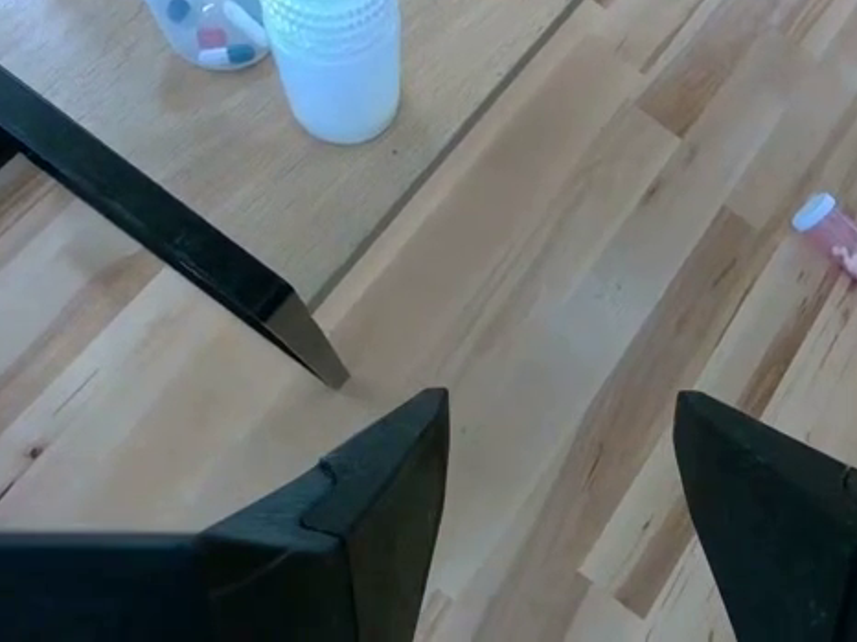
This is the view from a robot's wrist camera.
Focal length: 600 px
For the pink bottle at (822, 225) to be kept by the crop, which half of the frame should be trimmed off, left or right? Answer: Left.
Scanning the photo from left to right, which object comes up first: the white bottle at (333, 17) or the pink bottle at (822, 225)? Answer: The white bottle.
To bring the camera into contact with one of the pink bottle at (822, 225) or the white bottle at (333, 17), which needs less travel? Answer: The white bottle.
